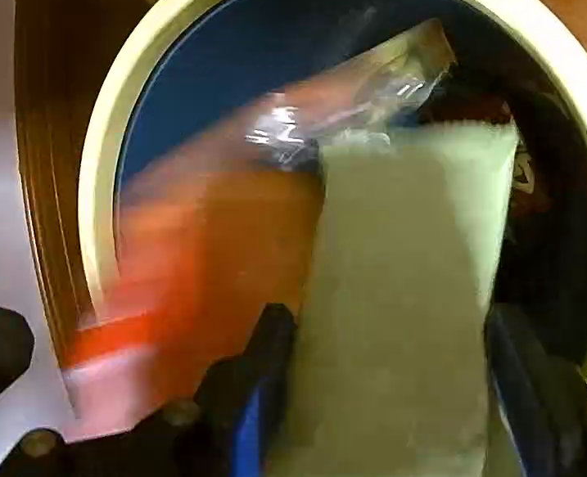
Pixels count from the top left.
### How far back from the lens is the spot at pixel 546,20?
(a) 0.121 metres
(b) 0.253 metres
a

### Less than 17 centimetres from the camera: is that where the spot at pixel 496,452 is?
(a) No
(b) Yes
b

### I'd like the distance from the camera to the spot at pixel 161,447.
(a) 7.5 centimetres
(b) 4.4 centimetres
a

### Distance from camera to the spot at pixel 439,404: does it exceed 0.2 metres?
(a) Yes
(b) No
b

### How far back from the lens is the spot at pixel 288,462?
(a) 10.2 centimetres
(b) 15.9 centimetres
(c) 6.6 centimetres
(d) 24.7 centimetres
a

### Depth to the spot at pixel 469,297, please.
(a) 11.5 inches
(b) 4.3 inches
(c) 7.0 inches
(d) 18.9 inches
b

